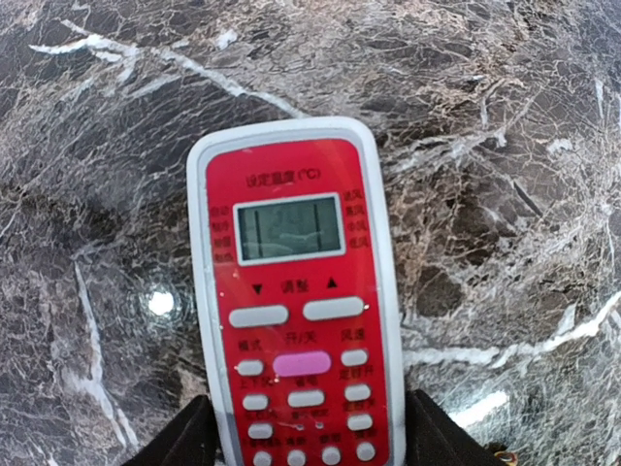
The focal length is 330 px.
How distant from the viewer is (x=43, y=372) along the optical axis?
9.8cm

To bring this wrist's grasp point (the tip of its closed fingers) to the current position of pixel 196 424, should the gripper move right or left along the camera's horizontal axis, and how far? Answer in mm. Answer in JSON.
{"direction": "left", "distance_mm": 31}

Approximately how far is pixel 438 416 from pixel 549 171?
96mm

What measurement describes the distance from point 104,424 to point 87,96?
128 mm

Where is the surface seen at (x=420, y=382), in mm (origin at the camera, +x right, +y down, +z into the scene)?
(38, 48, 96)

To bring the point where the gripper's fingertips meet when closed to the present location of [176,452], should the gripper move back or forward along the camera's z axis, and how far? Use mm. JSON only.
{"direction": "back", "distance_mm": 30}

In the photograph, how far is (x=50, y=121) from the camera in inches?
4.22

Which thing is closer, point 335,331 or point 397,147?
point 335,331

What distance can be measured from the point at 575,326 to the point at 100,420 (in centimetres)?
18.5

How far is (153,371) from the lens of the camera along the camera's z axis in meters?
0.098

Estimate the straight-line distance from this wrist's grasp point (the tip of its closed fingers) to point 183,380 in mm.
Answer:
42

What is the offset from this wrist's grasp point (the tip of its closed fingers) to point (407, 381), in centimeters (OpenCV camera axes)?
(3.1, -0.7, 0.4)

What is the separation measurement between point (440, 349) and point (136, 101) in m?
0.137

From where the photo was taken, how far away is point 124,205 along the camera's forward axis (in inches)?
4.05

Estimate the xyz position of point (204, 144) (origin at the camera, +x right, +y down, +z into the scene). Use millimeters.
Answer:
(-27, -25, 88)

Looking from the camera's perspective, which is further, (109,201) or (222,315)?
(109,201)

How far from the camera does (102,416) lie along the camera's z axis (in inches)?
3.79

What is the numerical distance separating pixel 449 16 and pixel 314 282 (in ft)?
0.391

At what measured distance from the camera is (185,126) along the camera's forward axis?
0.344ft

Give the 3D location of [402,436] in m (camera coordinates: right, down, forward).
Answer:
(0.028, 0.056, 0.079)

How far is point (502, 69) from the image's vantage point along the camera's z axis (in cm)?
10.5

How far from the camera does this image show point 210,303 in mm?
83

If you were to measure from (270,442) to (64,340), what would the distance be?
8.5 cm

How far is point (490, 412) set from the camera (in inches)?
3.69
